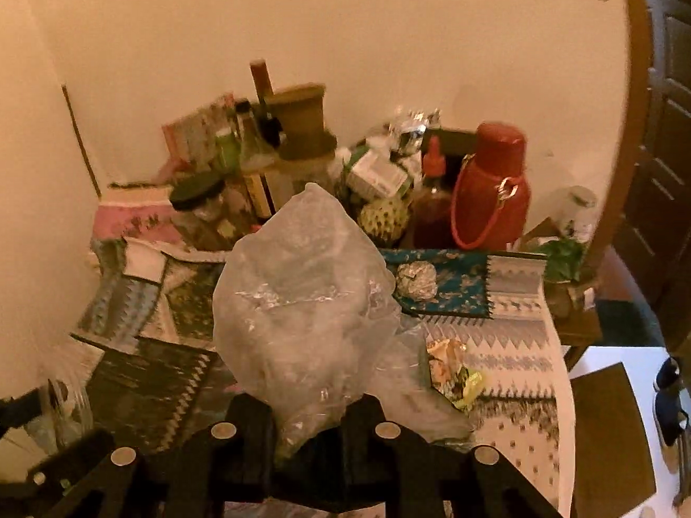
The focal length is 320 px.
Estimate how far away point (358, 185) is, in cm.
50.4
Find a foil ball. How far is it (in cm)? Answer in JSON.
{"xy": [416, 281], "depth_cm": 37.2}
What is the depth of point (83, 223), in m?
0.855
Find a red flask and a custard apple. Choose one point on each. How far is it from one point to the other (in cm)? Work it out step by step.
Red flask: at (492, 189), depth ≈ 31.2 cm
Custard apple: at (379, 215), depth ≈ 44.1 cm
Gap across the image ≈ 11.0 cm
Depth gap = 44.1 - 31.2 = 12.9 cm
Total distance = √(gap across the image² + depth gap²) = √(11.0² + 12.9²) = 17.0 cm
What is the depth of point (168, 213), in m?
0.558
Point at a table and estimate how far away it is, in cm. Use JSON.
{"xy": [508, 340], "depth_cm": 32.1}
